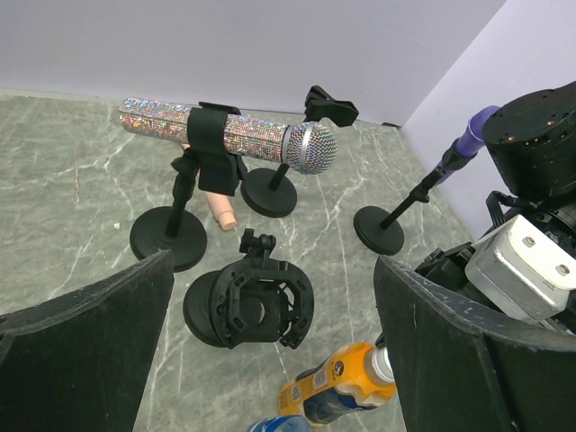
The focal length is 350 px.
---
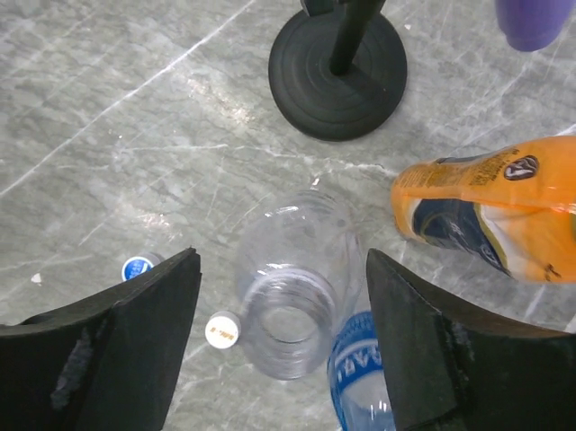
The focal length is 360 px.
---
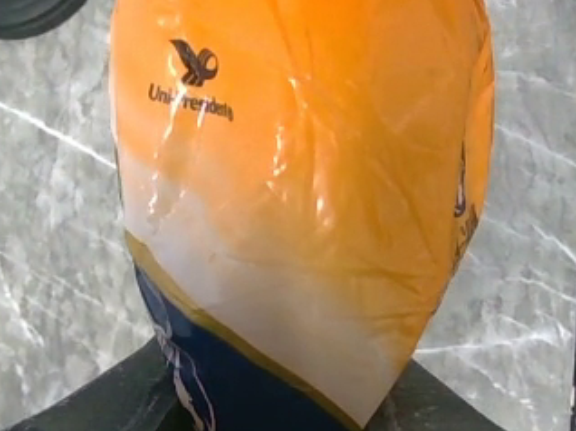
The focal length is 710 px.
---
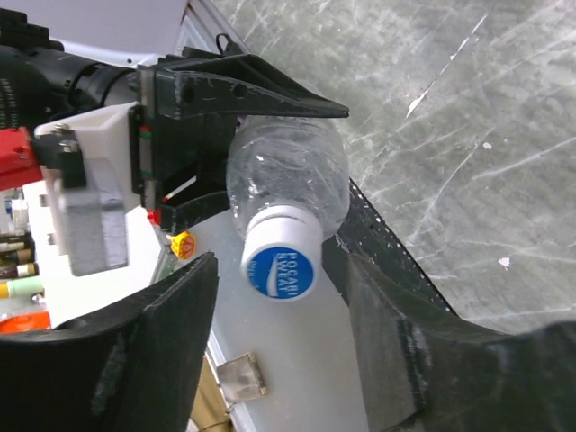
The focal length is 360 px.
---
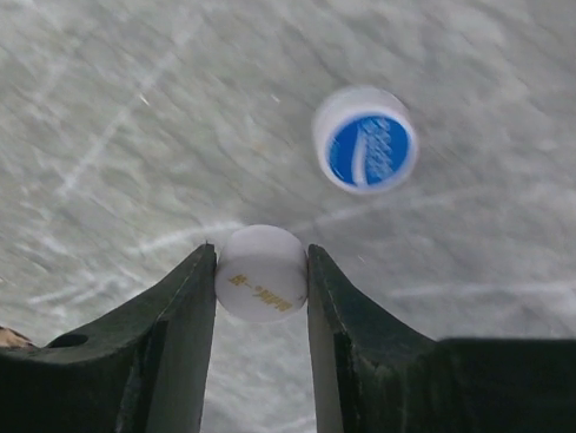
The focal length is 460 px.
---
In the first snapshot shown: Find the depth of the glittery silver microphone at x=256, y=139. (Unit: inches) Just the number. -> 13.2
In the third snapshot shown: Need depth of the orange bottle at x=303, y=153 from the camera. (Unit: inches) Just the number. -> 3.0
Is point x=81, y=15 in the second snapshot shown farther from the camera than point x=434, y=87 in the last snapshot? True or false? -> True
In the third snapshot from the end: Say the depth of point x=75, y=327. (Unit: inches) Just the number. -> 16.5
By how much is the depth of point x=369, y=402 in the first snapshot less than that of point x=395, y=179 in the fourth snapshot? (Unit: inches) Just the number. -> 2.6
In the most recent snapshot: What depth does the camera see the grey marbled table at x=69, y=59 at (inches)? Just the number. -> 5.3
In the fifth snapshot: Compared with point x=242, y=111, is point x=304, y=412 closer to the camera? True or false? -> False
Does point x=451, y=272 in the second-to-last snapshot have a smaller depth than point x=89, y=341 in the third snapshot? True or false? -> True
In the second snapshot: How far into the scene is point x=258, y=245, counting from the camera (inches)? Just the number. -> 12.1
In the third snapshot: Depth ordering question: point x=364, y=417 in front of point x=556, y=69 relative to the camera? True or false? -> True
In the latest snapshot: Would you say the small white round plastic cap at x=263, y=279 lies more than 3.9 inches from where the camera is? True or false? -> True
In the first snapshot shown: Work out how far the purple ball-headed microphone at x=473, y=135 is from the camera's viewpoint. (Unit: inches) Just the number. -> 20.0
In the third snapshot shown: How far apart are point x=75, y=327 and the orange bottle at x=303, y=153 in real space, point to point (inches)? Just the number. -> 14.7
